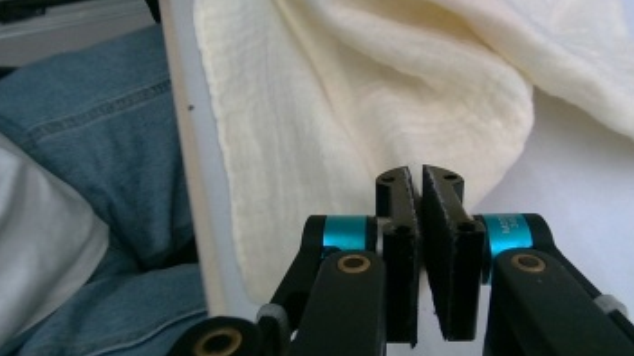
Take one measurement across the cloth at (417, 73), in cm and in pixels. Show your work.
True size ≈ 20.9 cm
Opposite edges: (218, 139), (620, 6)
Size in pixels = sqrt((620 - 218)^2 + (139 - 6)^2) = 423 px
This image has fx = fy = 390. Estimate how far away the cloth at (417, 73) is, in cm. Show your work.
Distance = focal length * true size / size in pixels = 390 * 20.9 / 423 = 19.3 cm
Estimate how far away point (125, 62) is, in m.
0.31
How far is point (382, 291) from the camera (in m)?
0.06
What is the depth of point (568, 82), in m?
0.15
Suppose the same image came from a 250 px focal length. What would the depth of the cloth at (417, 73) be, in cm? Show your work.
Distance = focal length * true size / size in pixels = 250 * 20.9 / 423 = 12.4 cm
